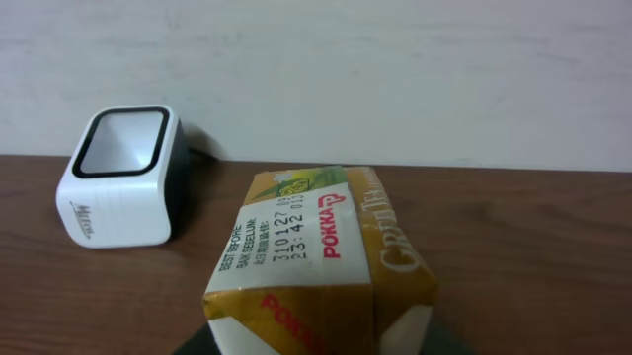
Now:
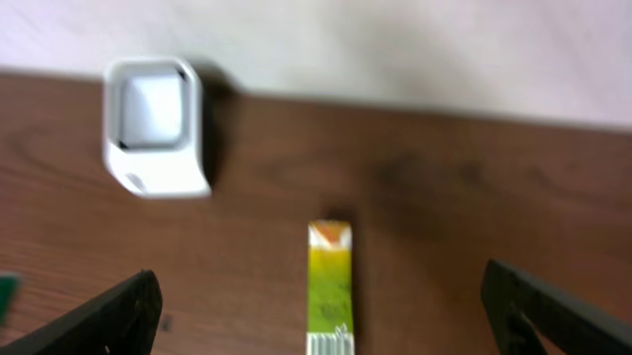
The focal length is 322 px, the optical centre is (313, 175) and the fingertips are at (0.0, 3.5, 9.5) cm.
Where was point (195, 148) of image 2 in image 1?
[160, 174]
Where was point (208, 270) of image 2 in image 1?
[147, 328]
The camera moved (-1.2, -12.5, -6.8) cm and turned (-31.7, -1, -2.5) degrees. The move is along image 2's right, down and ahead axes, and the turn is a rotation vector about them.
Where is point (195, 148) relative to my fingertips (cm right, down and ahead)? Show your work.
Match in image 1: (160, 174)
Lens distortion: small
Corrected for the turn = (160, 174) rotated by (31.7, 1, 2.5) degrees = (144, -33)
Parallax in y = -33 - 148 = -181 px
Pixels from centre = -33 - 175 = -208 px
Depth = (focal length * move down - pixels from centre * move ahead) / parallax = (322 * (-12.5) - (-208) * (-6.8)) / (-181) = (-4025 - 1414.4) / (-181) = -5439.4 / (-181) = 30.1 cm
Right of the camera = (x - centre x) * depth / focal length = (195 - 313) * 30.1 / 322 = -11.0 cm
Down from the camera = (y - centre y) * depth / focal length = (148 - 175) * 30.1 / 322 = -2.5 cm
Offset = (right, down, depth) - fingertips = (-11.0, -2.5, 30.1) - (0.0, 3.5, 9.5) = (-11.0, -6.0, 20.6) cm
Would the fingertips close on that exact spot? no
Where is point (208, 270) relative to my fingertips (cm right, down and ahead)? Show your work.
Match in image 1: (147, 328)
Lens distortion: small
Corrected for the turn = (147, 328) rotated by (31.7, 1, 2.5) degrees = (166, 133)
Parallax in y = 133 - 270 = -137 px
Pixels from centre = 133 - 175 = -42 px
Depth = (focal length * move down - pixels from centre * move ahead) / parallax = (322 * (-12.5) - (-42) * (-6.8)) / (-137) = (-4025 - 285.6) / (-137) = -4310.6 / (-137) = 31.5 cm
Right of the camera = (x - centre x) * depth / focal length = (208 - 313) * 31.5 / 322 = -10.3 cm
Down from the camera = (y - centre y) * depth / focal length = (270 - 175) * 31.5 / 322 = 9.3 cm
Offset = (right, down, depth) - fingertips = (-10.3, 9.3, 31.5) - (0.0, 3.5, 9.5) = (-10.3, 5.8, 22.0) cm
Would the fingertips close on that exact spot? no
